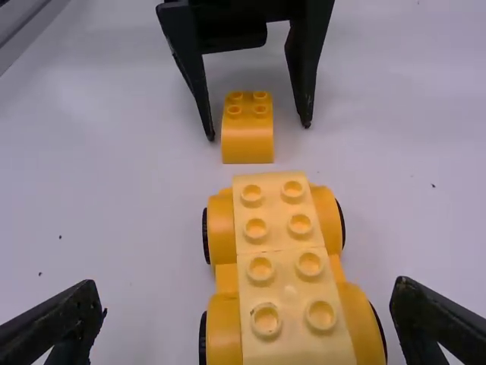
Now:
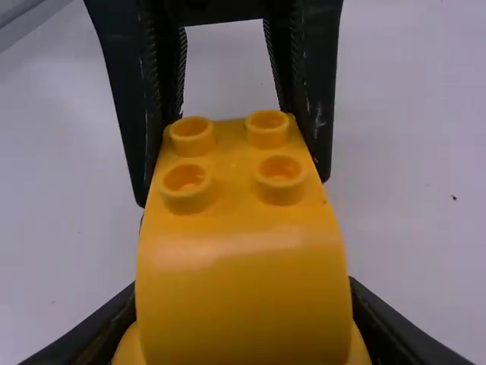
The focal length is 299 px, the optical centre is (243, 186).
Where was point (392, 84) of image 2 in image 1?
[377, 89]
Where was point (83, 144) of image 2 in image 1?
[116, 151]
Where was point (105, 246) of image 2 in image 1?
[158, 239]
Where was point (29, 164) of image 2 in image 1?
[72, 172]
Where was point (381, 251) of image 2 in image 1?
[376, 231]
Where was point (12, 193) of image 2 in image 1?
[65, 198]
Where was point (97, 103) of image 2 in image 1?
[119, 112]
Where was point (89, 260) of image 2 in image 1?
[147, 251]
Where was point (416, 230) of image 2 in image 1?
[401, 214]
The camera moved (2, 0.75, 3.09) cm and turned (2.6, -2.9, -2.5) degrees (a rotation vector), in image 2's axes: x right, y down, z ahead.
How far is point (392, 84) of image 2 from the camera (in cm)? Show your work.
Same point in image 1: (377, 89)
Lens distortion: small
Without the rotation = (377, 89) rotated by (-2.6, 2.9, 2.5) degrees = (398, 108)
Disparity in y = 108 - 84 = 24 px
Pixels from centre = 108 - 186 = -78 px
Depth = (focal length × move down - pixels from centre × move ahead) / disparity = (299 × 0.75 - (-78) × 3.09) / 24 = (224.25 - (-241.02)) / 24 = 465.27 / 24 = 19.4 cm
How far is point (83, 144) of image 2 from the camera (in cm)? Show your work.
Same point in image 1: (116, 151)
Lens distortion: small
Without the rotation = (116, 151) rotated by (-2.6, 2.9, 2.5) degrees = (135, 160)
Disparity in x = 135 - 83 = 52 px
Pixels from centre = 135 - 243 = -108 px
Depth = (focal length × move right - pixels from centre × move ahead) / disparity = (299 × 2 - (-108) × 3.09) / 52 = (598 - (-333.72)) / 52 = 931.72 / 52 = 17.9 cm
